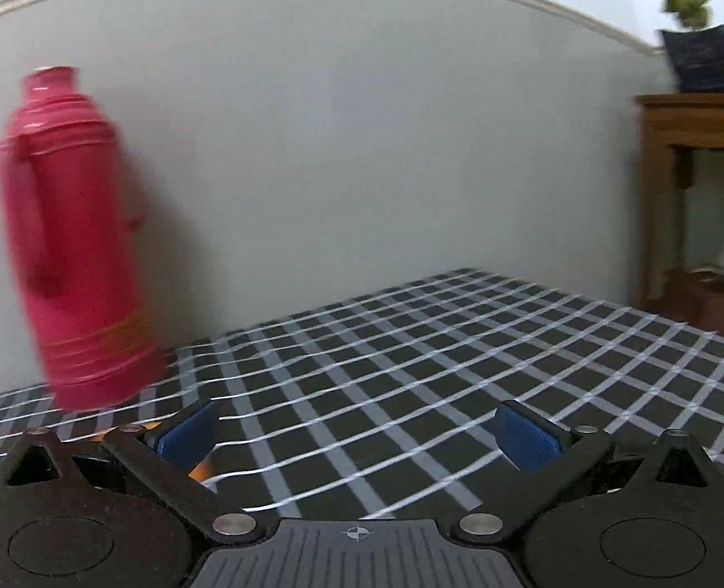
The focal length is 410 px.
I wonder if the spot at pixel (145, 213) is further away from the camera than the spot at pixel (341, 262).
no
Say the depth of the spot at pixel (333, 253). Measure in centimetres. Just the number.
58.9
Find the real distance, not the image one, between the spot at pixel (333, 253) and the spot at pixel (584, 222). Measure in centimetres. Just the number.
59.4
